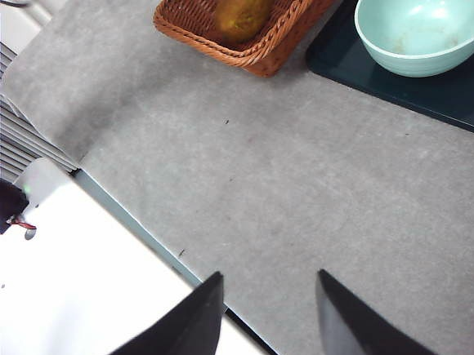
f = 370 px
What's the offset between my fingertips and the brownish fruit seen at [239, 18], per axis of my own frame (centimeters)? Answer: 3.3 left; 10.7 up; 36.4 forward
